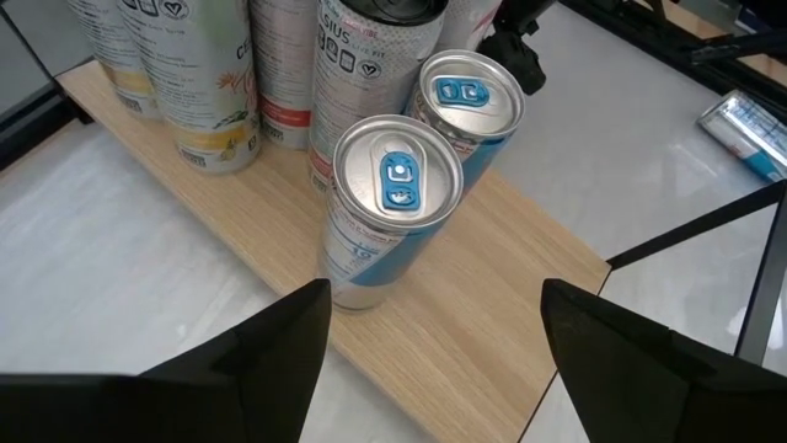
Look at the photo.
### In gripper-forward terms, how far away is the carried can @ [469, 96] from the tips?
It's 9.3 cm.

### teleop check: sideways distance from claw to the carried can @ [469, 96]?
Something like 2.2 cm right.

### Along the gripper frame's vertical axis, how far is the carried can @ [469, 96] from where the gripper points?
Go 4.9 cm up.

